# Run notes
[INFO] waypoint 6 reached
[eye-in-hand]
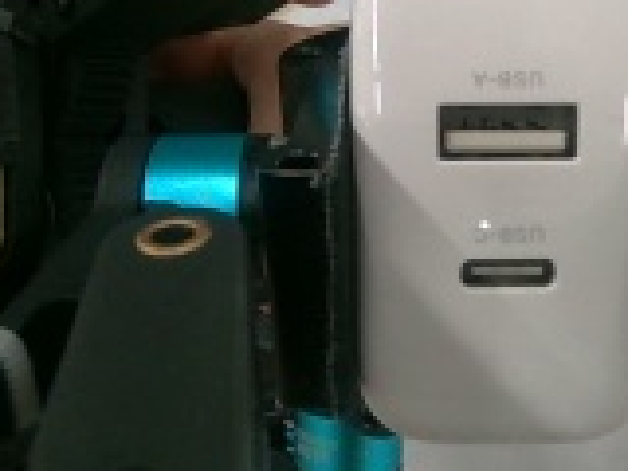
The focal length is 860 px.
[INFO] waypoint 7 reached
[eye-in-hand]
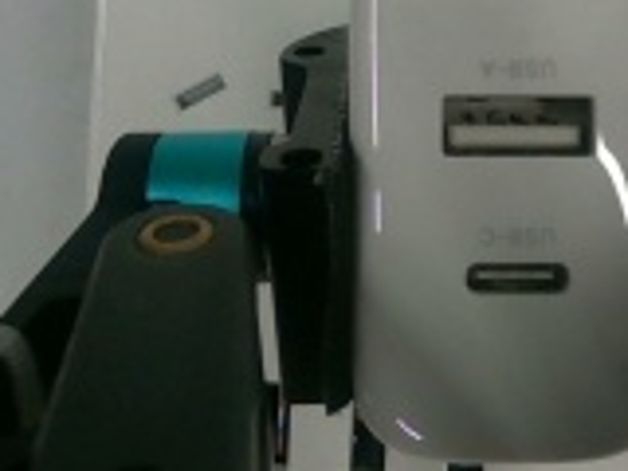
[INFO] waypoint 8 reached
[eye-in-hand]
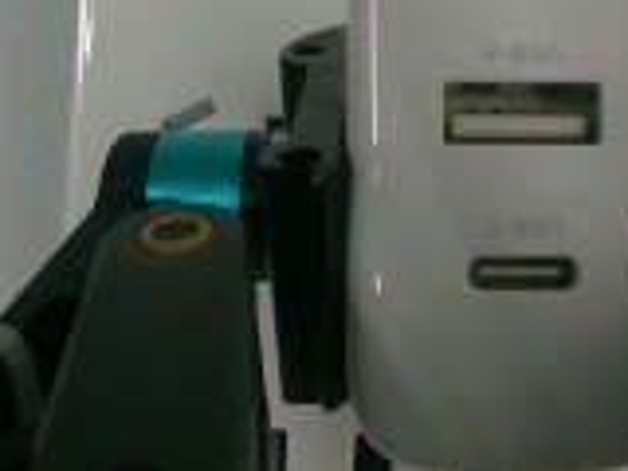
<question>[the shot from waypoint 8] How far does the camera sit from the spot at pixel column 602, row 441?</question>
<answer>I'd estimate 81 mm.</answer>
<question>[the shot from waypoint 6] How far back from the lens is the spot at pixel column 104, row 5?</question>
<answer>Maybe 141 mm.</answer>
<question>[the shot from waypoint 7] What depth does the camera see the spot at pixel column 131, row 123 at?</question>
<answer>That's 128 mm.</answer>
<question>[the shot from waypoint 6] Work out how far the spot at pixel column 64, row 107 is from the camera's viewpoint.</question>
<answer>The camera is 160 mm from the spot at pixel column 64, row 107.</answer>
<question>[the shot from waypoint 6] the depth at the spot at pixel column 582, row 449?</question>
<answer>Somewhere near 210 mm.</answer>
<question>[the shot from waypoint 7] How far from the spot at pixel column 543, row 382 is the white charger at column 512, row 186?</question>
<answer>~20 mm</answer>
